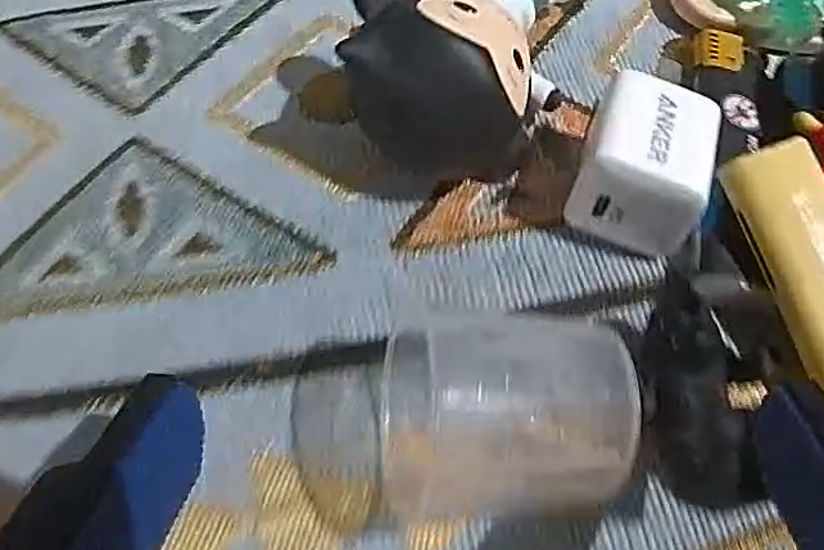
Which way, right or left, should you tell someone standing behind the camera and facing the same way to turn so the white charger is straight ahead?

Right.

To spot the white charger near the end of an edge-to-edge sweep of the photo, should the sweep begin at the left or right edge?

Left.

